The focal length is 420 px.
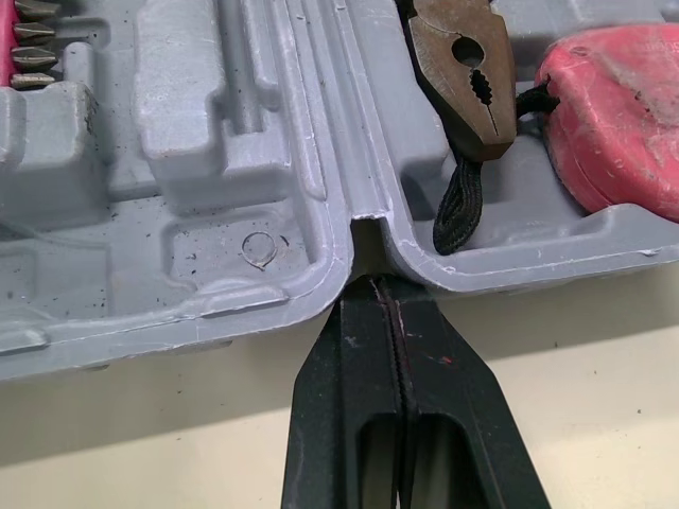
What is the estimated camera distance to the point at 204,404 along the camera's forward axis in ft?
0.27

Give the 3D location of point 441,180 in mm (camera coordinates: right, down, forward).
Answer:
(22, -16, 92)

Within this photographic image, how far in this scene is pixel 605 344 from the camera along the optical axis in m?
0.09

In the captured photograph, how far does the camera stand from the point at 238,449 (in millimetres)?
80

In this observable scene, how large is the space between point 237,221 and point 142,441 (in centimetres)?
4.8

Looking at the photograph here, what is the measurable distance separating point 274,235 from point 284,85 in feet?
0.11

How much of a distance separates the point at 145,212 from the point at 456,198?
6.9 cm

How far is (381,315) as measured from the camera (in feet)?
0.25

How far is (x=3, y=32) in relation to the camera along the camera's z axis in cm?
9.5

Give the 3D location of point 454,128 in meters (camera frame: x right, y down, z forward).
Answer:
(0.025, -0.028, 0.094)

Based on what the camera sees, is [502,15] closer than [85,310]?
No

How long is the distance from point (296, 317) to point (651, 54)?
0.10 m

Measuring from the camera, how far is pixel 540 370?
0.09m

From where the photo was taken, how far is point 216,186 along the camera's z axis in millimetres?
89

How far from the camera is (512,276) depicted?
0.08 meters

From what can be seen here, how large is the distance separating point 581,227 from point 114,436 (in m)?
0.10

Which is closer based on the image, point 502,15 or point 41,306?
point 41,306

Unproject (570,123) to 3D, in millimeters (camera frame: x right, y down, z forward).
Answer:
(54, -31, 98)

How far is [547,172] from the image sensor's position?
105mm

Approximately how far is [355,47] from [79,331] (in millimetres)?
82
